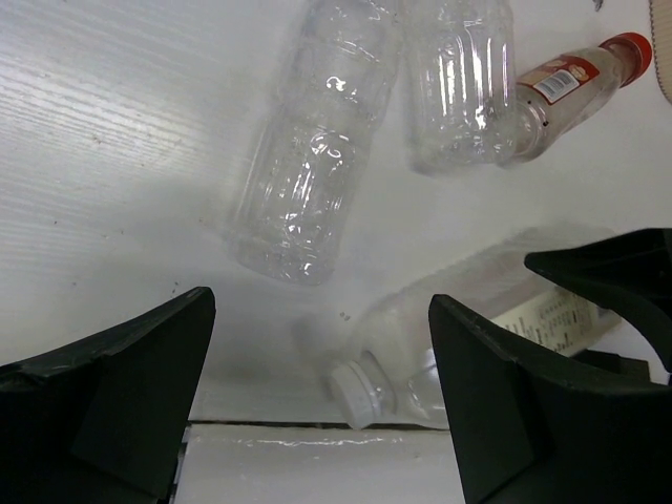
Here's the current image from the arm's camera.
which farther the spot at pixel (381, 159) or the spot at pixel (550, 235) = the spot at pixel (550, 235)
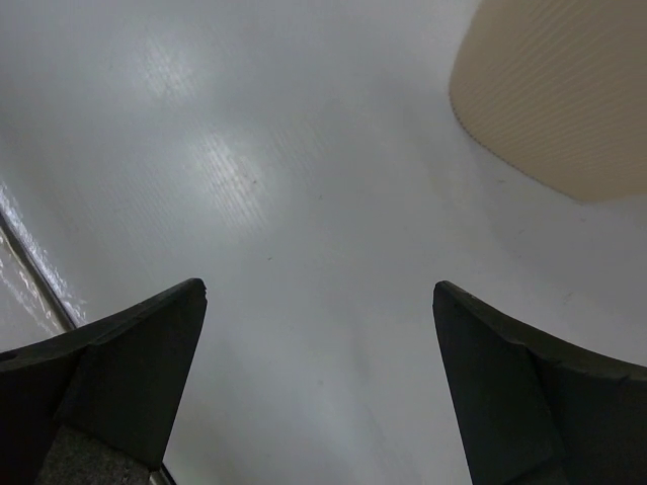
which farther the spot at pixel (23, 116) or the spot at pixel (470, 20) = the spot at pixel (470, 20)
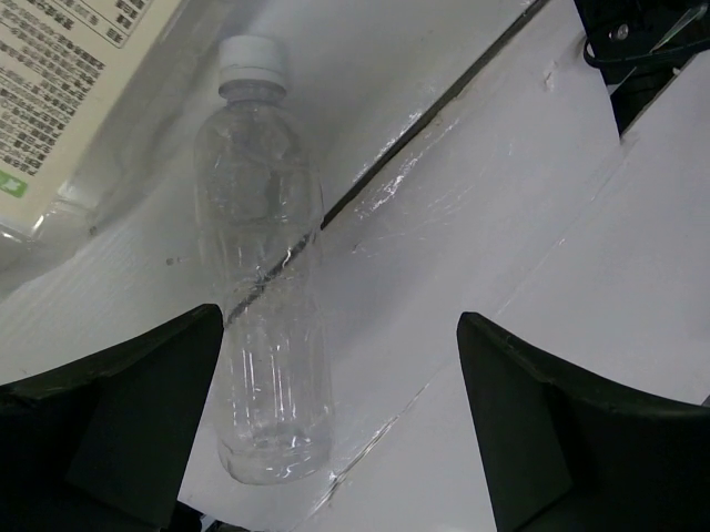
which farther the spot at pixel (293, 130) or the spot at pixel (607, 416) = the spot at pixel (293, 130)
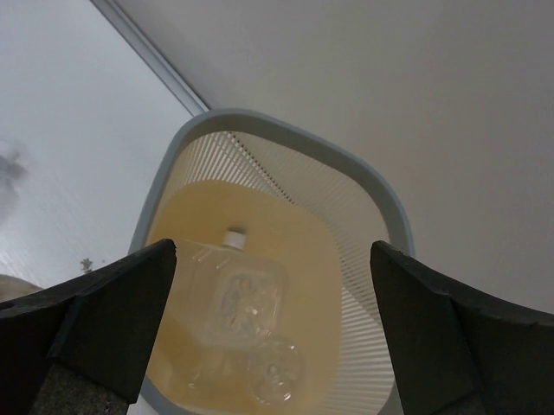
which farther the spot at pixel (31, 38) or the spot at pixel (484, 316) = the spot at pixel (31, 38)
